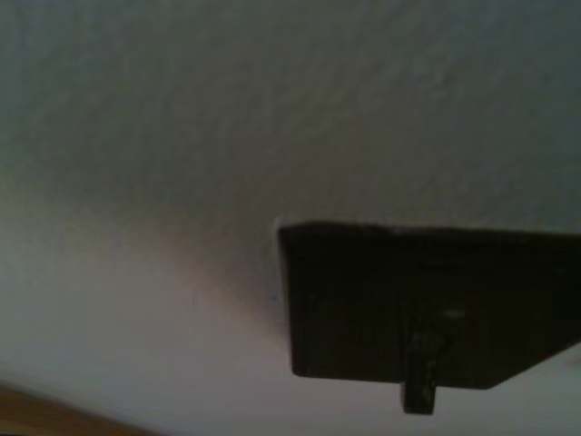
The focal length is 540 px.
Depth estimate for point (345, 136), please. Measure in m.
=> about 0.07 m
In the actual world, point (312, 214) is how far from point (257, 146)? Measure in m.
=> about 0.02 m
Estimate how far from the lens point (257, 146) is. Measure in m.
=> about 0.07 m
